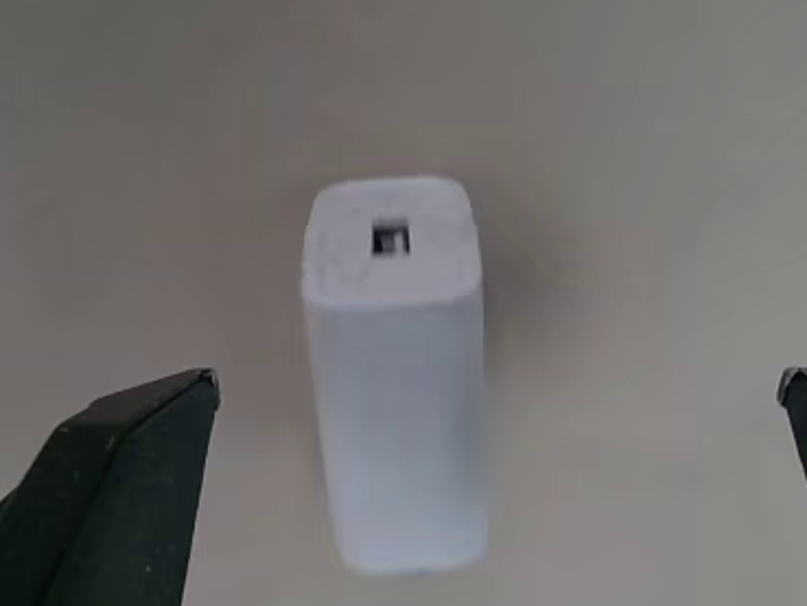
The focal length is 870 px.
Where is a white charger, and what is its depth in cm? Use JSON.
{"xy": [390, 259], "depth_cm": 11.3}
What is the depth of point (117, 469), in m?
0.07
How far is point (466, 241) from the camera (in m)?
0.12
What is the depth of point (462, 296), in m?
0.11
